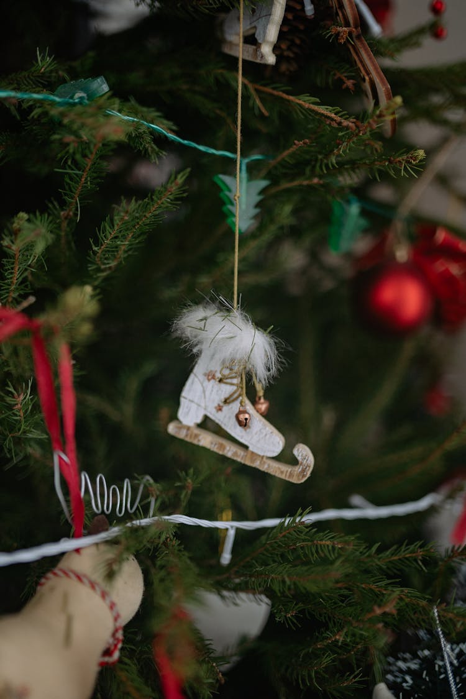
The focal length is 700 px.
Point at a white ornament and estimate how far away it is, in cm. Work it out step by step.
Pixel: (227, 390)
Opposite edges: (199, 306), (269, 473)
Size in the image = sqrt((269 - 199)^2 + (473 - 306)^2) = 181 px
Physical size ≈ 9.5 cm
Depth = focal length * physical size / size in the image = 700 * 9.5 / 181 = 36.7 cm
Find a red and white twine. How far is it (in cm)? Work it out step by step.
Pixel: (106, 598)
Opposite edges: (66, 568), (118, 657)
Size in the image = sqrt((118 - 66)^2 + (657 - 568)^2) = 103 px
Physical size ≈ 4.7 cm
Depth = focal length * physical size / size in the image = 700 * 4.7 / 103 = 31.9 cm
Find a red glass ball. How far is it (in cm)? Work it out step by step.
Pixel: (393, 297)
Opposite edges: (354, 283), (432, 312)
Size in the image = sqrt((432 - 354)^2 + (312 - 283)^2) = 83 px
Physical size ≈ 6.4 cm
Depth = focal length * physical size / size in the image = 700 * 6.4 / 83 = 54.0 cm
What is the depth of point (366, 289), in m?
0.547
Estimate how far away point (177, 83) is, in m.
0.400
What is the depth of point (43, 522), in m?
0.424
